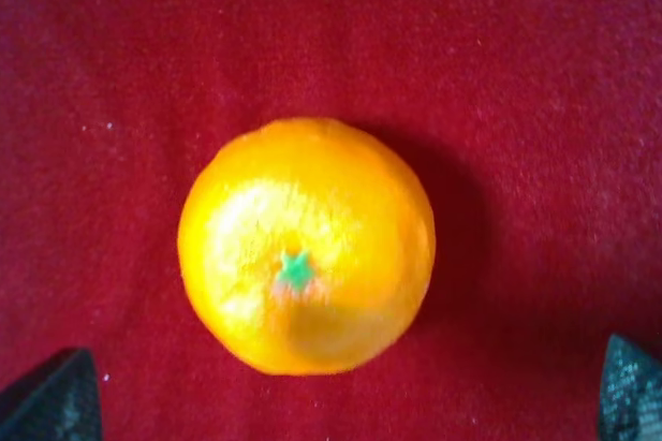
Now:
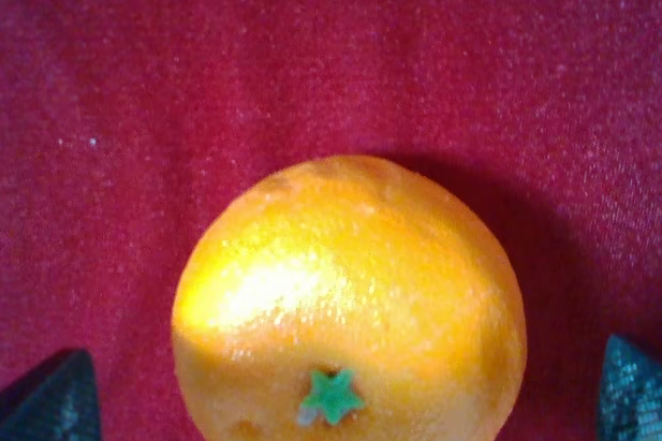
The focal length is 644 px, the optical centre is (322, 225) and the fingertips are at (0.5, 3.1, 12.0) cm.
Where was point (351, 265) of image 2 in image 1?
[303, 174]
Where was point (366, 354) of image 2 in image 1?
[317, 236]
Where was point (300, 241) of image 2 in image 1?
[269, 161]
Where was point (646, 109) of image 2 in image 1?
[515, 77]
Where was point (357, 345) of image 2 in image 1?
[310, 229]
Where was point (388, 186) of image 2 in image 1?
[329, 126]
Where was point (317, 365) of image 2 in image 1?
[284, 249]
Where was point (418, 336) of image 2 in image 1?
[352, 219]
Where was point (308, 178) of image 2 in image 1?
[273, 124]
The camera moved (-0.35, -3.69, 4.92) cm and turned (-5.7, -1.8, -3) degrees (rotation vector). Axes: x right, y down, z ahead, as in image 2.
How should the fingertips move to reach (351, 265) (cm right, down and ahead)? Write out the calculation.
Match in image 1: (303, 174)
Lens distortion: small
Without the rotation = (303, 174) rotated by (5.7, 1.8, 3) degrees = (328, 108)
Shift in y = 108 - 265 = -157 px
Pixels from centre = 108 - 225 = -117 px
Depth = (focal length * move down - pixels from centre * move ahead) / shift = (644 * (-3.69) - (-117) * 4.92) / (-157) = (-2376.36 - (-575.64)) / (-157) = -1800.72 / (-157) = 11.5 cm
Right of the camera = (x - centre x) * depth / focal length = (351 - 322) * 11.5 / 644 = 0.5 cm
Down from the camera = (y - centre y) * depth / focal length = (265 - 225) * 11.5 / 644 = 0.7 cm
Offset = (right, down, depth) - fingertips = (0.5, 0.7, 11.5) - (0.5, 3.1, 12.0) = (0.0, -2.4, -0.5) cm
Would the fingertips close on that exact spot? no
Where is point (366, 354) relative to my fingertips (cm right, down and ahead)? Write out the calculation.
Match in image 1: (317, 236)
Lens distortion: small
Without the rotation = (317, 236) rotated by (5.7, 1.8, 3) degrees = (338, 172)
Shift in y = 172 - 354 = -182 px
Pixels from centre = 172 - 225 = -53 px
Depth = (focal length * move down - pixels from centre * move ahead) / shift = (644 * (-3.69) - (-53) * 4.92) / (-182) = (-2376.36 - (-260.76)) / (-182) = -2115.6 / (-182) = 11.6 cm
Right of the camera = (x - centre x) * depth / focal length = (366 - 322) * 11.6 / 644 = 0.8 cm
Down from the camera = (y - centre y) * depth / focal length = (354 - 225) * 11.6 / 644 = 2.3 cm
Offset = (right, down, depth) - fingertips = (0.8, 2.3, 11.6) - (0.5, 3.1, 12.0) = (0.3, -0.8, -0.4) cm
Would the fingertips close on that exact spot? yes
